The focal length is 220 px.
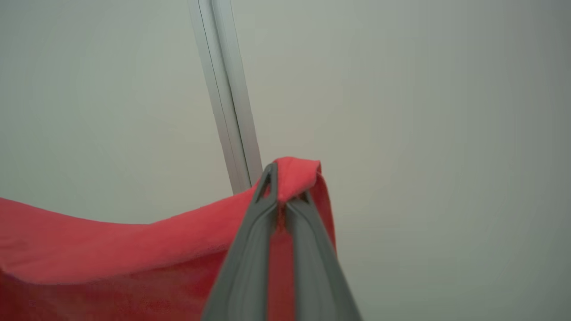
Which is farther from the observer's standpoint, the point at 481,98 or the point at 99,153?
the point at 99,153

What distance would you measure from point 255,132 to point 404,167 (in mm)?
290

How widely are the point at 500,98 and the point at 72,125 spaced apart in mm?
845

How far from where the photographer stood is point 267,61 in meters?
0.390

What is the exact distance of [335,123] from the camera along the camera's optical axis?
40.1 cm

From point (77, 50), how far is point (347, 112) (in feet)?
1.804

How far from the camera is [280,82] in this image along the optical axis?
397 mm

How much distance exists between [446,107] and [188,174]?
508 mm

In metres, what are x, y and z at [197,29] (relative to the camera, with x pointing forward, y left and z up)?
(0.391, 0.158, 0.234)

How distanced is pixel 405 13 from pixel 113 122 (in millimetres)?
590

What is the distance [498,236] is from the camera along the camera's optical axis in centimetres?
41.4

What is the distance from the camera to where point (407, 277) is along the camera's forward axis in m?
0.462

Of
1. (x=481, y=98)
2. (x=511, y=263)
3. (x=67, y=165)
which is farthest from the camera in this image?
(x=67, y=165)

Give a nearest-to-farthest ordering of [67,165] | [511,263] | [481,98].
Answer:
[481,98], [511,263], [67,165]

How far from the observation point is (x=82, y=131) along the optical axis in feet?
1.528

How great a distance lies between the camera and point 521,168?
1.234 feet

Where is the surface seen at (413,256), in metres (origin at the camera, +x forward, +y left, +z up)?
(0.448, -0.268, -0.206)

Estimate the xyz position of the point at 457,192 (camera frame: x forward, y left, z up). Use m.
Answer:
(0.403, -0.326, -0.066)

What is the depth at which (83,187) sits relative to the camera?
1.651 feet

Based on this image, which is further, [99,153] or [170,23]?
[99,153]

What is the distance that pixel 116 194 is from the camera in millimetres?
496

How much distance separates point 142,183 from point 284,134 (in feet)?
1.109

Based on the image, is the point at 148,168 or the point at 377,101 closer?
the point at 377,101
